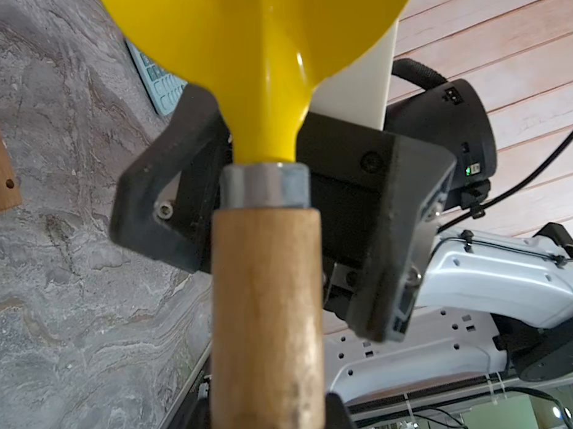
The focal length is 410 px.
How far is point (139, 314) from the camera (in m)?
0.426
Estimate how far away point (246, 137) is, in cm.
8.0
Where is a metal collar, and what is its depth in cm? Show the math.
Position in the image: (264, 184)
Endpoints: (220, 187), (310, 185)
Apparent size = √((310 - 220)² + (187 - 185)²) = 90 px
True size ≈ 1.7 cm
Depth = focal length × true size / apparent size = 410 × 1.7 / 90 = 7.7 cm
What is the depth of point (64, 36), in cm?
44.0
